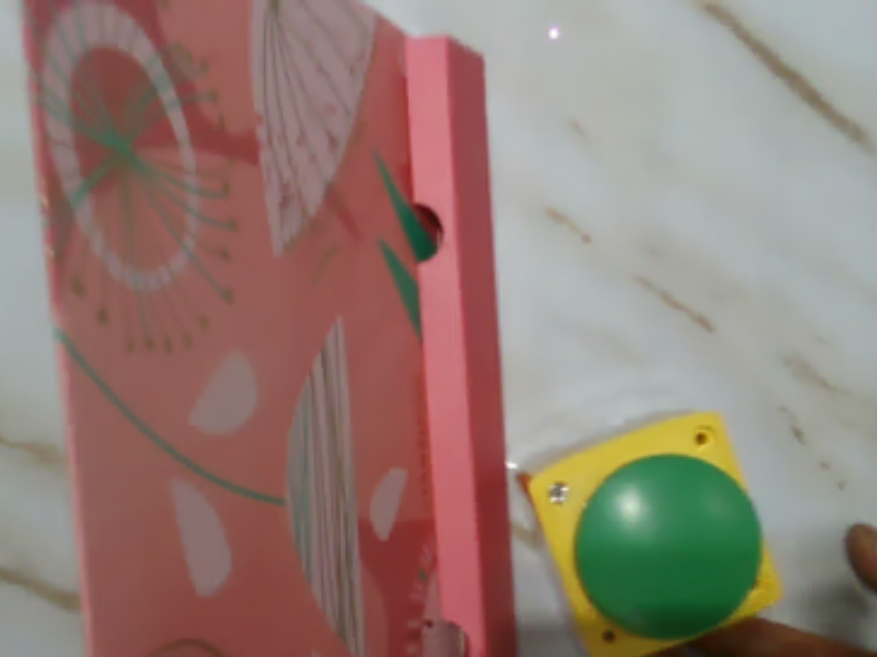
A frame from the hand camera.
**Width of the button please. (in cm)**
about 5.9 cm

**Tell me the distance between the camera and the button. (in cm)**
about 35.1 cm

